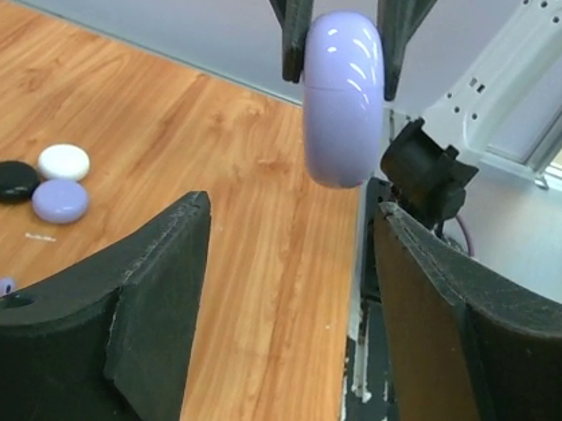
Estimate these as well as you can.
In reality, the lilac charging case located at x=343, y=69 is 1.9 centimeters wide.
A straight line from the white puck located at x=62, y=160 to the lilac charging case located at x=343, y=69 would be 46.4 centimeters long.
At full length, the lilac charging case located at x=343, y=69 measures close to 4.5 centimeters.
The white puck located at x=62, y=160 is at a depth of 52.2 centimeters.
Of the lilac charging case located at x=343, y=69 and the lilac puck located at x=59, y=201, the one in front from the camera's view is the lilac charging case.
